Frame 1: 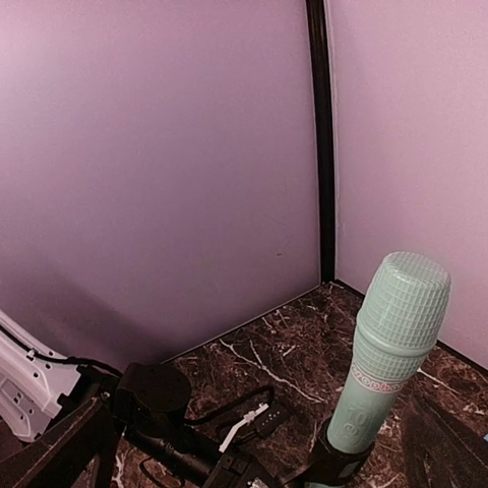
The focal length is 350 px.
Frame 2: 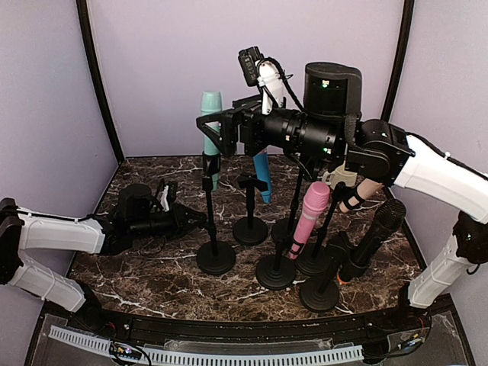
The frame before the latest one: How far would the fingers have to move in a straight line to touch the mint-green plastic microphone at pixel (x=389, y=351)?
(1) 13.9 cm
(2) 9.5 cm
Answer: (2) 9.5 cm
